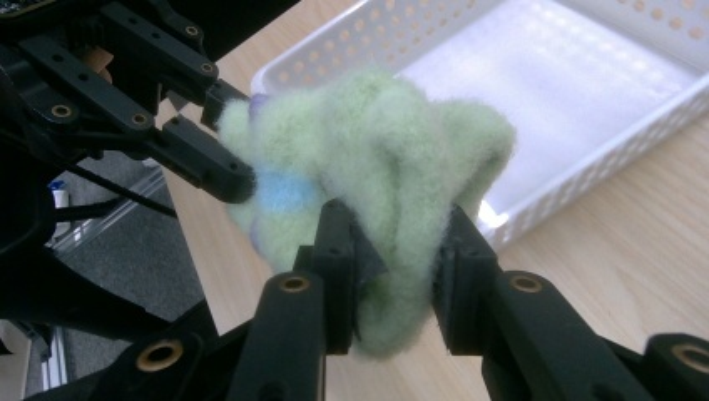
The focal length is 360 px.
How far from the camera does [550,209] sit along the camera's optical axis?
23.1 centimetres

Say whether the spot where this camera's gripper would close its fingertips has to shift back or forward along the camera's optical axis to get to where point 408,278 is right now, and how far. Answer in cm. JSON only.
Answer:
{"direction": "back", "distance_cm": 3.0}

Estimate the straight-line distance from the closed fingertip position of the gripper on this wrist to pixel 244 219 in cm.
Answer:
7.1

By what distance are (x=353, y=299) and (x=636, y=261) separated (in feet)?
0.761

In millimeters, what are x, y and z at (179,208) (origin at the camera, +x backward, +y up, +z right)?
(-362, -8, -174)

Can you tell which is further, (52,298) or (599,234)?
(52,298)

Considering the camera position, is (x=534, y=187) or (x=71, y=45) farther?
(x=534, y=187)

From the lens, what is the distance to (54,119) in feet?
0.389

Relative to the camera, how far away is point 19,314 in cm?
38.8

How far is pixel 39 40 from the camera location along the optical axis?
0.426 feet

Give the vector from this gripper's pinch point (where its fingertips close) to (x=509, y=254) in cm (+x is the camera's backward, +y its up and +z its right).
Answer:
(-13.7, -3.1, 9.8)

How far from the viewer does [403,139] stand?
0.077m

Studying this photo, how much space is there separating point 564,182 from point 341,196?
0.526 feet

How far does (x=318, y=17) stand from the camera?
426 mm

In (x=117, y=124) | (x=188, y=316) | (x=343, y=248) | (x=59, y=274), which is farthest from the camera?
(x=188, y=316)

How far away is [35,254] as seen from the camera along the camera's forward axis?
0.365 metres

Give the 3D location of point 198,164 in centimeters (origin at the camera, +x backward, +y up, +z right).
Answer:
(-14.3, 1.4, -6.1)

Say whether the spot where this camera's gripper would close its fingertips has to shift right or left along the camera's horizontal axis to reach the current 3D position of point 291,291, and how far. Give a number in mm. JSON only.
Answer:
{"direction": "left", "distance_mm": 20}

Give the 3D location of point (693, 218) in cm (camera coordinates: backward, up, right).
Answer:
(-22.6, -1.1, 21.2)

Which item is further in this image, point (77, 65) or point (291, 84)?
point (291, 84)

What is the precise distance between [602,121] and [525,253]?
11.9cm

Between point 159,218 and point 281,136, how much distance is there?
4.051 ft

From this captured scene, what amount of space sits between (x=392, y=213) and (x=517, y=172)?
224 millimetres

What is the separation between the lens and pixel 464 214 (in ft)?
0.291

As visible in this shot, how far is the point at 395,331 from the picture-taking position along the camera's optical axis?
0.085m

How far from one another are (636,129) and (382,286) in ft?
0.610

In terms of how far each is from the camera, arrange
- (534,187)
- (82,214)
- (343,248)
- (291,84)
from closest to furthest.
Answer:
(343,248)
(534,187)
(291,84)
(82,214)
